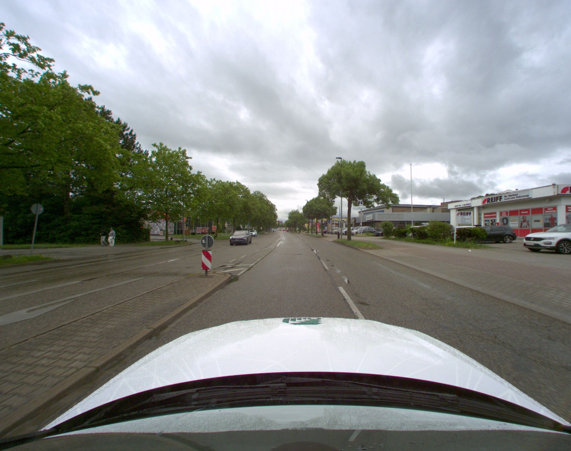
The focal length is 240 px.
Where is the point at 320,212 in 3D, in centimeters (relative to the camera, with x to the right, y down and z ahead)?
(621, -223, 4125)

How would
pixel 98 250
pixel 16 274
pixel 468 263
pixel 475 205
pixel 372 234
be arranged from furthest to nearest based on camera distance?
pixel 372 234 > pixel 475 205 > pixel 98 250 > pixel 16 274 > pixel 468 263

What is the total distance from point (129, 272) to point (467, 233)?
19388 millimetres

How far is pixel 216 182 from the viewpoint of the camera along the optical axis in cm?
4247

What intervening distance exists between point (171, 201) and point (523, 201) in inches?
1524

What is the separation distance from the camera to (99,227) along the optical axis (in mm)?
27372

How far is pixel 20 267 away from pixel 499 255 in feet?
76.7

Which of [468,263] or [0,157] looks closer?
[468,263]

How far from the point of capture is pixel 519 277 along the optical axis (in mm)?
6303

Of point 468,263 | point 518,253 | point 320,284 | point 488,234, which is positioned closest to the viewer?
point 320,284

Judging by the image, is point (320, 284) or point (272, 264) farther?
point (272, 264)

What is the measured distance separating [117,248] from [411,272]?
973 inches

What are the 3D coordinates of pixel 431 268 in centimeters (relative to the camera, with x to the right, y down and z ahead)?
(547, 159, 851)

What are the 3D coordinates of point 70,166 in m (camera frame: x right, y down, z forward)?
(-11.68, -3.17, 13.67)

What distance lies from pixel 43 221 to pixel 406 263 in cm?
3576

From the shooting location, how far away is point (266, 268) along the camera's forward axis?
996cm

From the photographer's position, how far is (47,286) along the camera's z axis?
295 inches

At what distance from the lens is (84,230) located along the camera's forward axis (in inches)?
1084

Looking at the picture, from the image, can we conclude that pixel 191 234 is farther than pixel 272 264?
Yes

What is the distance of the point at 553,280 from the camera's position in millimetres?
5889

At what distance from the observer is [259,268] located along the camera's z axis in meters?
9.99

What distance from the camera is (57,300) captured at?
19.0ft

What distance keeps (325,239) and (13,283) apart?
32.1 metres
